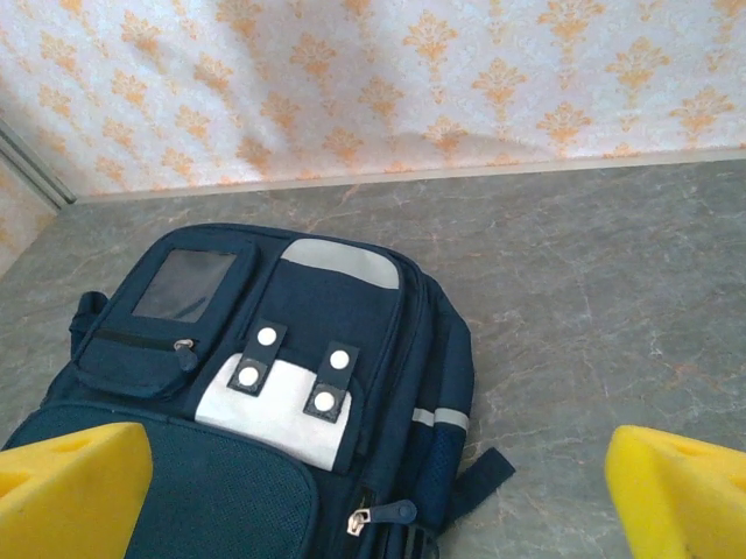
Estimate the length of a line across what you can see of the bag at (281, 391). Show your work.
True size ≈ 34.6 cm
Opposite edges: (48, 391), (471, 391)
Apparent size = 471 − 48 = 423 px
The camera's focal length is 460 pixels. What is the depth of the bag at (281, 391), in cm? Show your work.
Distance = focal length × true size / apparent size = 460 × 34.6 / 423 = 37.6 cm
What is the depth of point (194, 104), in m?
0.630
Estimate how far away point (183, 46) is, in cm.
56.6
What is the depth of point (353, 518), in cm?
29.0
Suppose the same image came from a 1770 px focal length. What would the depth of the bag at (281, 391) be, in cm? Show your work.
Distance = focal length × true size / apparent size = 1770 × 34.6 / 423 = 144.8 cm
